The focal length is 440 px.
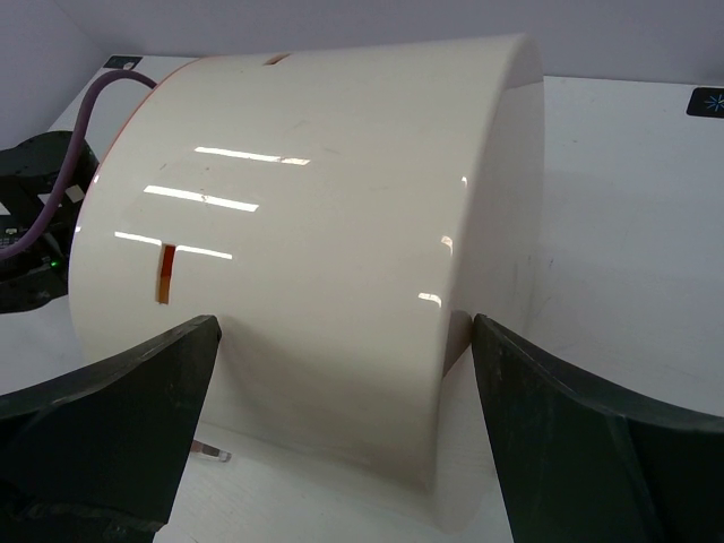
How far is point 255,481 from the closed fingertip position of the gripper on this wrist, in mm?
279

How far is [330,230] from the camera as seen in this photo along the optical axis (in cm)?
13.5

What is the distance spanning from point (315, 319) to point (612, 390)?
79 mm

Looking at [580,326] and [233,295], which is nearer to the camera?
[233,295]

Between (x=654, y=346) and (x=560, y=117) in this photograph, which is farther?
(x=560, y=117)

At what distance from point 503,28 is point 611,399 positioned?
461 millimetres

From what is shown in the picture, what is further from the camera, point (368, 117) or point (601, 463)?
point (368, 117)

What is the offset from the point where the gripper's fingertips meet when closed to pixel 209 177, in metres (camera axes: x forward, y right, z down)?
(0.009, -0.049, -0.053)

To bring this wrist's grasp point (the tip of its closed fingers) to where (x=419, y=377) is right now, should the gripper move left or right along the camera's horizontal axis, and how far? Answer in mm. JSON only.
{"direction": "right", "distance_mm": 22}

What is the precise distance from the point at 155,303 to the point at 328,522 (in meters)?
0.250

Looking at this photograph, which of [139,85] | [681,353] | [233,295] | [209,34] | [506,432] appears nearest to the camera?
[506,432]

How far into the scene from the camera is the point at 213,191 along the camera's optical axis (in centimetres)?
15.6

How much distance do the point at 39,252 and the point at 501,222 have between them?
367 millimetres

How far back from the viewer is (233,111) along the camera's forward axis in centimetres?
17.3

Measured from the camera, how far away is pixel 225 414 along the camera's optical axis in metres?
0.161

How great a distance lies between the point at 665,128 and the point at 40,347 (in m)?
0.720

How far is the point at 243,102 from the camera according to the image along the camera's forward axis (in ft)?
0.573

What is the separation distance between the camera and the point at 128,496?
95mm

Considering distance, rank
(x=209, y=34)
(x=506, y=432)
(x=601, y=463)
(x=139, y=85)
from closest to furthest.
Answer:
(x=601, y=463) < (x=506, y=432) < (x=209, y=34) < (x=139, y=85)

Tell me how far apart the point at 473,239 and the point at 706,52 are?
1.295 ft

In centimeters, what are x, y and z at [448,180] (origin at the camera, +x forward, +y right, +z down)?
(12.9, 2.5, -2.8)

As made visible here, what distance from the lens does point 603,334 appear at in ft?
1.067

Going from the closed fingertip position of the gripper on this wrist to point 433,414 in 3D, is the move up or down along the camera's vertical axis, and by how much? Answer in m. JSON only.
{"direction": "down", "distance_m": 0.022}

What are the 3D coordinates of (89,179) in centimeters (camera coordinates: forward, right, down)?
(32.9, -20.5, -7.4)

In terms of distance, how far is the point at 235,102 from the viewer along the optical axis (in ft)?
0.578

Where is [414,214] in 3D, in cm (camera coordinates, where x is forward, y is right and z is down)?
(12.8, 1.5, -1.8)

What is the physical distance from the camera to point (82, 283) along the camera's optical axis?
176mm
